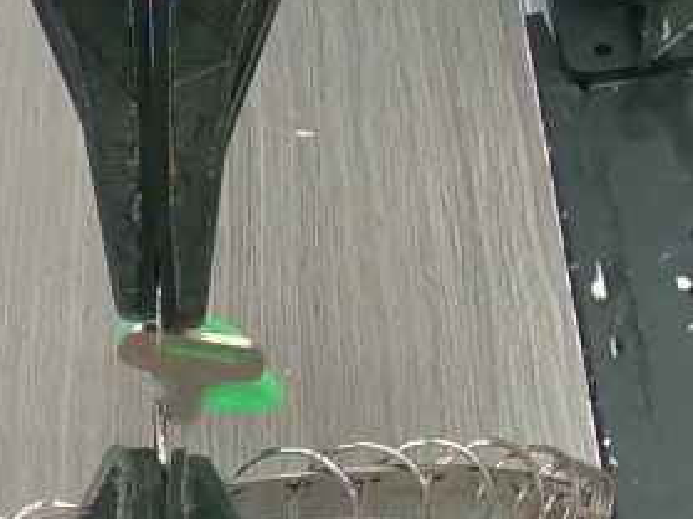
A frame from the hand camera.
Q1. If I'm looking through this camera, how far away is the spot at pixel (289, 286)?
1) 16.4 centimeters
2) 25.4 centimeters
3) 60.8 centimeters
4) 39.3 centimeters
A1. 4) 39.3 centimeters

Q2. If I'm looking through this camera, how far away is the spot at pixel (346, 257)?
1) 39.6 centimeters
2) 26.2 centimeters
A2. 1) 39.6 centimeters

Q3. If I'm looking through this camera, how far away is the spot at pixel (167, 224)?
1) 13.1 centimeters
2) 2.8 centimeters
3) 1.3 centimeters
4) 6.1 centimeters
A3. 1) 13.1 centimeters

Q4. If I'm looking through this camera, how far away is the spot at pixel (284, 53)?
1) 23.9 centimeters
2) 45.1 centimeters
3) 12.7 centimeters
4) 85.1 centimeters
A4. 2) 45.1 centimeters

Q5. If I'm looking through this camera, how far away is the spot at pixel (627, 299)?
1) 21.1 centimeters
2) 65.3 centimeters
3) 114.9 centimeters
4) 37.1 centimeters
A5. 4) 37.1 centimeters

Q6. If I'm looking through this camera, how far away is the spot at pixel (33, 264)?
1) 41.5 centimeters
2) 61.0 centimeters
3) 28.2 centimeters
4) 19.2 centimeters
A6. 1) 41.5 centimeters

